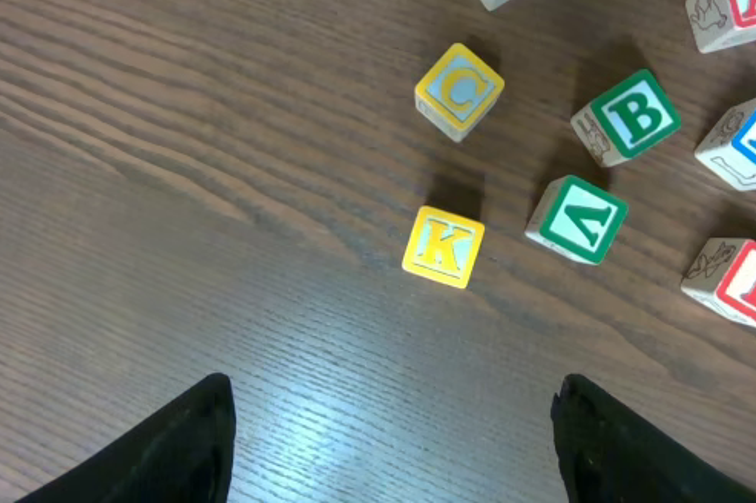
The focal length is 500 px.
1. How far away does the yellow cube located at (445, 236) sit from the point where this was shot? (in centimetres) Format: JSON
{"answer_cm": 21.9}
2. Quick one: is the yellow cube located at (445, 236) under 1.3 centimetres wide? Format: JSON
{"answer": false}
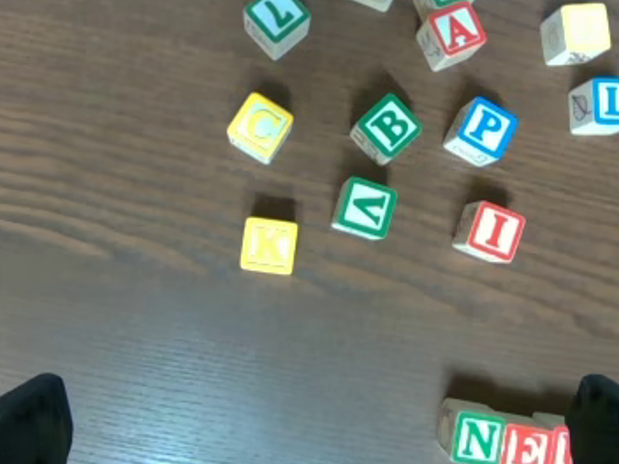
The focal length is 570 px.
3. How far away does the green-faced cube located at (384, 132) sit from the point where this was shot? (in centimetres) Format: JSON
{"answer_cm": 34.3}
4. Quick one: is the green-faced cube located at (384, 132) under 6 centimetres wide? Format: JSON
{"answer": true}
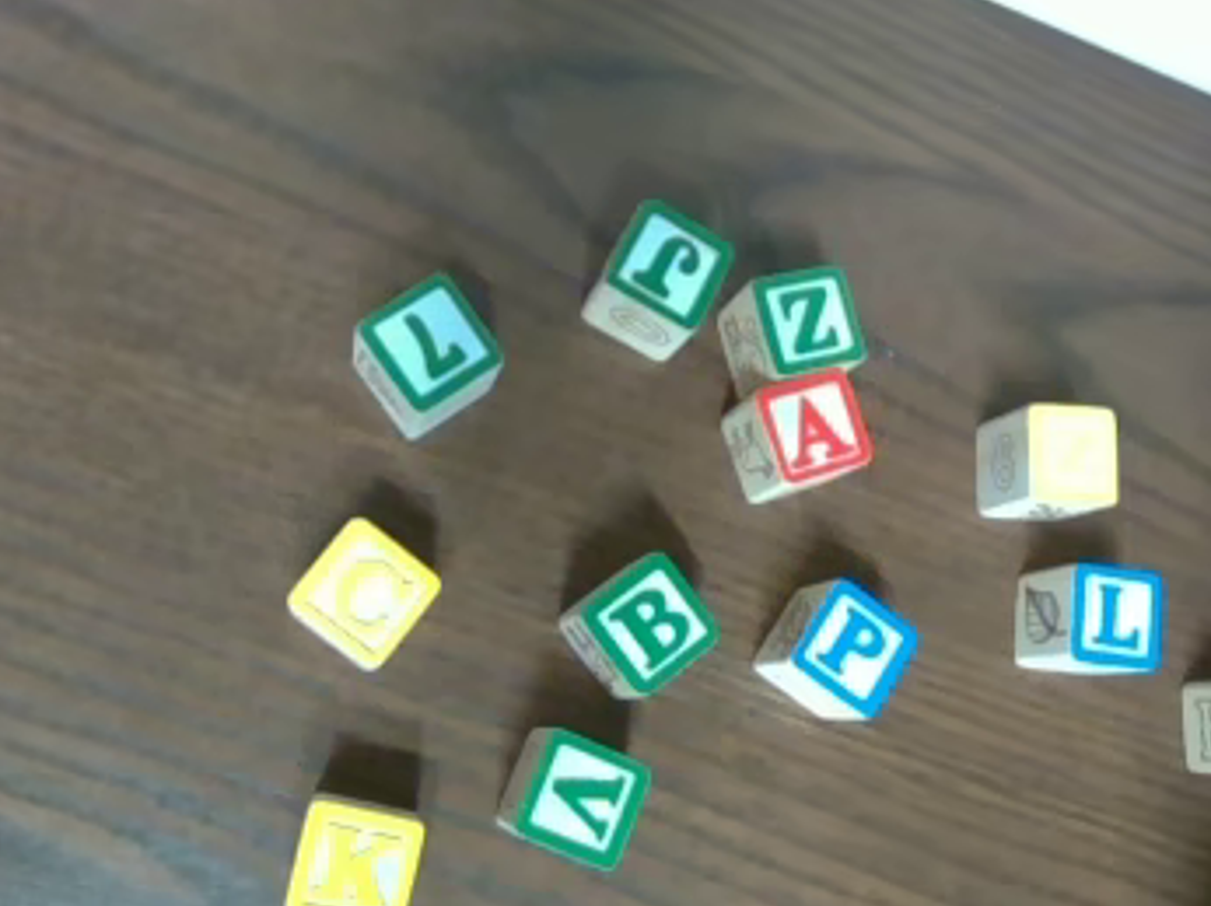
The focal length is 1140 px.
5. How far away does the yellow cube located at (362, 596) sit from the point where this was shot? (in centimetres) Format: JSON
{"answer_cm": 29.7}
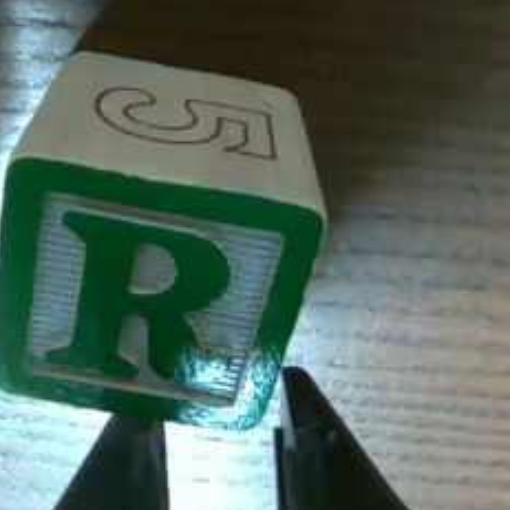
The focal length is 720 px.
6. How far away does the green-faced cube sit from the point where this was shot? (in centimetres) Format: JSON
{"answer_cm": 6.9}
